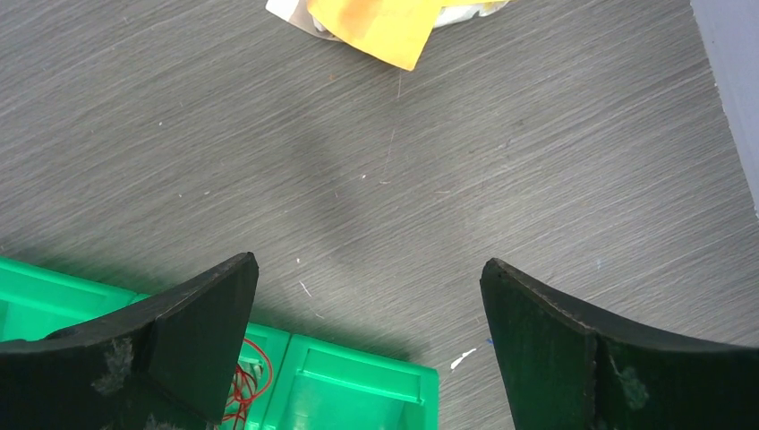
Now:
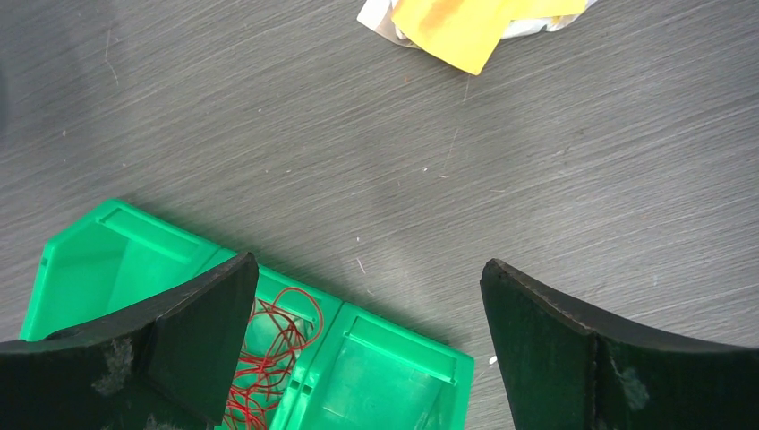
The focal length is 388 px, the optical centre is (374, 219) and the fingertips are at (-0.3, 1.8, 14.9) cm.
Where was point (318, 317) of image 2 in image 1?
[265, 361]
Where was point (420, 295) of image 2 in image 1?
[372, 311]
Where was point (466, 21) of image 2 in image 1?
[394, 10]
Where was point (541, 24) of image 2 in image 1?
[473, 10]
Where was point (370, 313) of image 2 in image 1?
[321, 341]
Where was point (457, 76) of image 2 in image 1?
[388, 70]
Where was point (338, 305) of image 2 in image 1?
[286, 339]
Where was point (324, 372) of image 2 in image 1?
[280, 422]
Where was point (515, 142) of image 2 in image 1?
[456, 139]
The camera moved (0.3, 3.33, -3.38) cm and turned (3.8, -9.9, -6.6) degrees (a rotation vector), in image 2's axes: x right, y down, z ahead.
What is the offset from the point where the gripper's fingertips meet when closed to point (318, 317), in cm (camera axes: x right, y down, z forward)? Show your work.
In image 1: (265, 361)
Lens distortion: small
Without the rotation = (265, 361) rotated by (-3.8, 9.9, 6.6) degrees = (316, 375)
Parallax in y = 375 − 317 = 58 px
Pixels from centre = 375 − 219 = 156 px
Depth = (focal length × move down − pixels from centre × move ahead) ÷ parallax = (388 × 3.33 − 156 × (-3.38)) ÷ 58 = (1292.04 − (-527.28)) ÷ 58 = 1819.32 ÷ 58 = 31.4 cm
Right of the camera = (x − centre x) × depth ÷ focal length = (318 − 374) × 31.4 ÷ 388 = -4.5 cm
Down from the camera = (y − centre y) × depth ÷ focal length = (317 − 219) × 31.4 ÷ 388 = 7.9 cm
From the fingertips = (right, down, depth) − fingertips = (-4.5, 7.9, 31.4) − (-0.3, 1.8, 14.9) = (-4.2, 6.1, 16.5) cm
Between the fingers? no
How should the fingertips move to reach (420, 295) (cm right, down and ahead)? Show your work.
In image 1: (372, 311)
Lens distortion: small
Without the rotation = (372, 311) rotated by (-3.8, 9.9, 6.6) degrees = (428, 343)
Parallax in y = 343 − 295 = 48 px
Pixels from centre = 343 − 219 = 124 px
Depth = (focal length × move down − pixels from centre × move ahead) ÷ parallax = (388 × 3.33 − 124 × (-3.38)) ÷ 48 = (1292.04 − (-419.12)) ÷ 48 = 1711.16 ÷ 48 = 35.6 cm
Right of the camera = (x − centre x) × depth ÷ focal length = (420 − 374) × 35.6 ÷ 388 = 4.2 cm
Down from the camera = (y − centre y) × depth ÷ focal length = (295 − 219) × 35.6 ÷ 388 = 7.0 cm
From the fingertips = (right, down, depth) − fingertips = (4.2, 7.0, 35.6) − (-0.3, 1.8, 14.9) = (4.5, 5.2, 20.7) cm
Between the fingers? no
